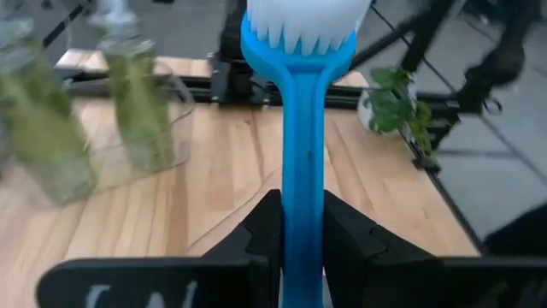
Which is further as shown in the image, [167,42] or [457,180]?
[167,42]

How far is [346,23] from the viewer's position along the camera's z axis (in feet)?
0.262

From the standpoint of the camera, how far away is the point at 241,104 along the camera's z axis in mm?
600

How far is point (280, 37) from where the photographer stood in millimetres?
83

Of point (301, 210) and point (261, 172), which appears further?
point (261, 172)

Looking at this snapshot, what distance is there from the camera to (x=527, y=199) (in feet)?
5.576

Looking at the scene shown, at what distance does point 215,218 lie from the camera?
0.405 metres

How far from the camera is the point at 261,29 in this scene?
81 mm

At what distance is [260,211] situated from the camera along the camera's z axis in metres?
0.084

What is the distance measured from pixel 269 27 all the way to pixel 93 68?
2.141 feet

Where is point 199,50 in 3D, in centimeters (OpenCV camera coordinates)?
(-66.7, -92.4, 241.2)

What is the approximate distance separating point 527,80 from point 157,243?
398.2cm

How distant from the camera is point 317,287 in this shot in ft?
0.283

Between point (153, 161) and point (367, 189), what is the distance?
36.4cm

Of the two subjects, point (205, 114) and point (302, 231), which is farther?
point (205, 114)

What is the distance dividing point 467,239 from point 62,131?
612 millimetres

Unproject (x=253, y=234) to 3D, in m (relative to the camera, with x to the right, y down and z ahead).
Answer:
(-0.006, 0.020, 0.069)

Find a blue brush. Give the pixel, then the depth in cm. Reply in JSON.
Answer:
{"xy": [304, 128], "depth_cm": 8.6}
